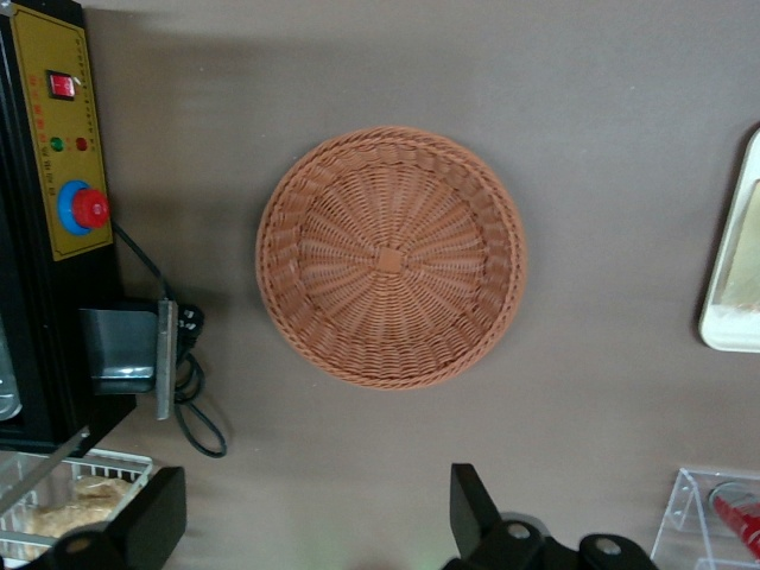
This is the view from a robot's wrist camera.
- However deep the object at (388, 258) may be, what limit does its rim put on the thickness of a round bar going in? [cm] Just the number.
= 27
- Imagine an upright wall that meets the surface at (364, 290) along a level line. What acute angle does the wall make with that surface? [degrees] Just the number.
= 89
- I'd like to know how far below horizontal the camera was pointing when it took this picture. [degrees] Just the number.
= 73
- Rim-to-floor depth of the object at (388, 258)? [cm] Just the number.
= 4
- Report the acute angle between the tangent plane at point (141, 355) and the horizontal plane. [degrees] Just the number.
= 10
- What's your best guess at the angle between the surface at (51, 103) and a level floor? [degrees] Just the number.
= 89
